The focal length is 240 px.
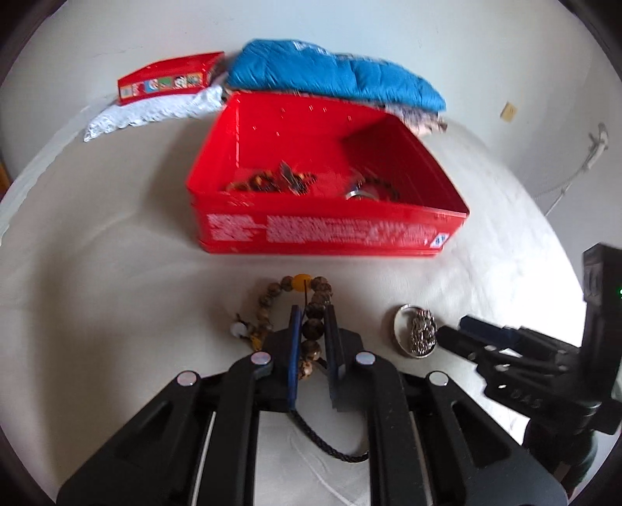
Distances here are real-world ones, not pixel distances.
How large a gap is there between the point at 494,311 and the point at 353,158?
27.8 centimetres

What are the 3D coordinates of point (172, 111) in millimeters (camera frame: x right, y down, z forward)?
(-254, -261, 321)

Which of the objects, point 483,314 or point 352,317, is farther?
point 483,314

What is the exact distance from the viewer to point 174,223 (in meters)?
0.202

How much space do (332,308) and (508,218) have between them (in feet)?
1.469

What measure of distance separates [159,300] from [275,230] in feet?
0.359

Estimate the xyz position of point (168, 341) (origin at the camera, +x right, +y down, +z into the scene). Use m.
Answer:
(-0.104, 0.062, 0.143)

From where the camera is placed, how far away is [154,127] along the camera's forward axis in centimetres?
30.5

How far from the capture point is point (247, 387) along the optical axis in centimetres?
6.3

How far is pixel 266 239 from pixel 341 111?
249 millimetres

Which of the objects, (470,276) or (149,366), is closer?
(149,366)

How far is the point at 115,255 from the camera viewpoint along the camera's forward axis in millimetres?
168

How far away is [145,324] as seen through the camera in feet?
0.475

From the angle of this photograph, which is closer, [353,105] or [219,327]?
[219,327]

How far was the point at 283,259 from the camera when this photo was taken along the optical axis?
203 mm

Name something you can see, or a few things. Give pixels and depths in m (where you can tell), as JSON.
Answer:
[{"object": "crumpled white bag", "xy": [144, 115], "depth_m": 0.305}, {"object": "small pale charm", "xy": [238, 331], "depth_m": 0.150}, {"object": "folded blue cloth", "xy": [330, 74], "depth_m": 0.356}, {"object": "black braided cord", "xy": [328, 447]}, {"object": "yellow bead", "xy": [302, 279], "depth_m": 0.159}, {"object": "brown bead bracelet", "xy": [315, 307]}]

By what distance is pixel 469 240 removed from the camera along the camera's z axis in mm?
270

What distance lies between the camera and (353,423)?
0.135 metres
